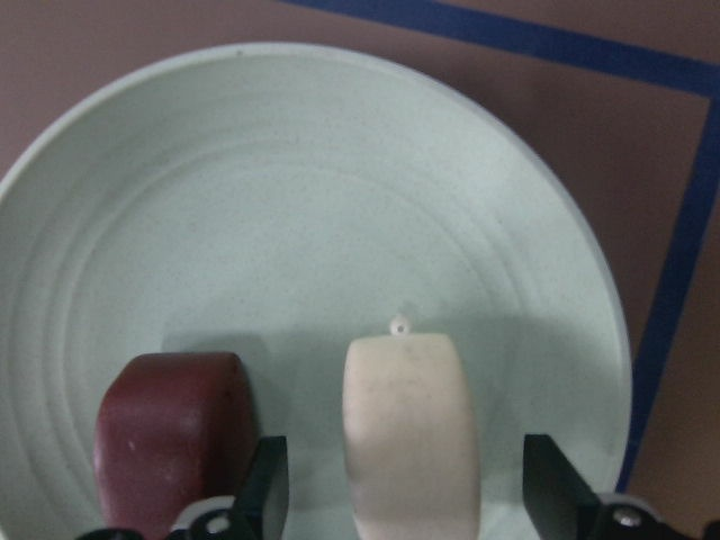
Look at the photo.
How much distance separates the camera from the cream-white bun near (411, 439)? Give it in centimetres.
13.4
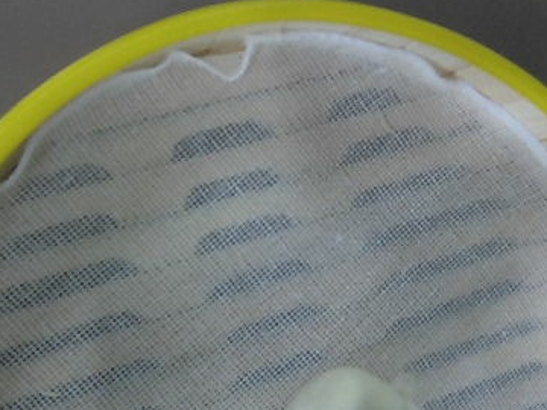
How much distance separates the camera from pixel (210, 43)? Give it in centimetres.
18.4
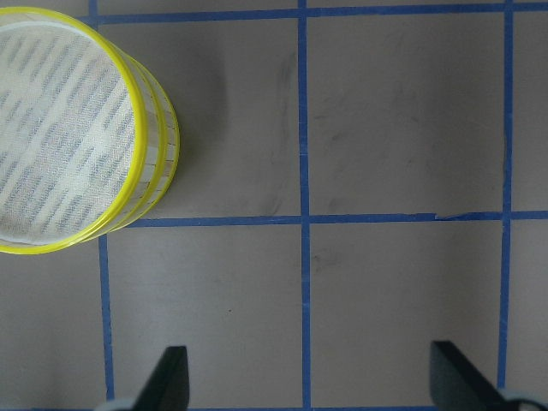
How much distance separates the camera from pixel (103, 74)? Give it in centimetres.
37.3
